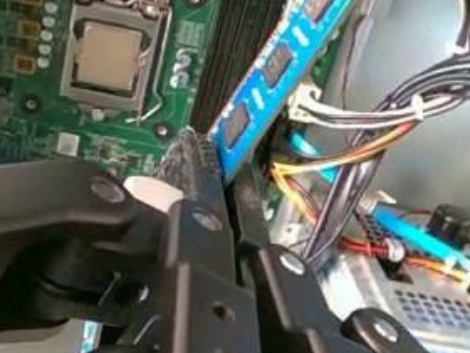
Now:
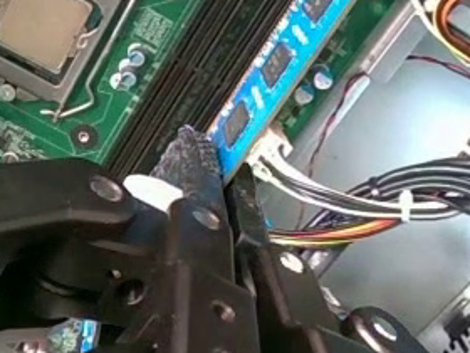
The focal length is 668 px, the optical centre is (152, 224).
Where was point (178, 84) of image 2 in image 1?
[221, 69]
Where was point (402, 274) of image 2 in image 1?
[456, 168]
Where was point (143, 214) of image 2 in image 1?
on the gripper
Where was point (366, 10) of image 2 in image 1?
out of view
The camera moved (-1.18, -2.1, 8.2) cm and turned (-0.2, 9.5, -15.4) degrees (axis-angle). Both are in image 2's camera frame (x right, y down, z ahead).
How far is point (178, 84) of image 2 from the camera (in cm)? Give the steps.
In image 1: (221, 69)
Lens distortion: small
Without the rotation = (221, 69) rotated by (0.2, -9.5, 15.4) degrees = (150, 77)
Shift in x = 150 - 178 = -28 px
Pixels from centre = 150 - 152 = -2 px
Depth = (focal length * move right - pixels from centre * move ahead) / shift = (668 * (-1.18) - (-2) * 8.2) / (-28) = (-788.24 - (-16.4)) / (-28) = -771.84 / (-28) = 27.6 cm
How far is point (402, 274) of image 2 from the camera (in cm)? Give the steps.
In image 1: (456, 168)
Lens distortion: small
Without the rotation = (456, 168) rotated by (0.2, -9.5, 15.4) degrees = (336, 233)
Shift in x = 336 - 402 = -66 px
Pixels from centre = 336 - 152 = 184 px
Depth = (focal length * move right - pixels from centre * move ahead) / shift = (668 * (-1.18) - 184 * 8.2) / (-66) = (-788.24 - 1508.8) / (-66) = -2297.04 / (-66) = 34.8 cm
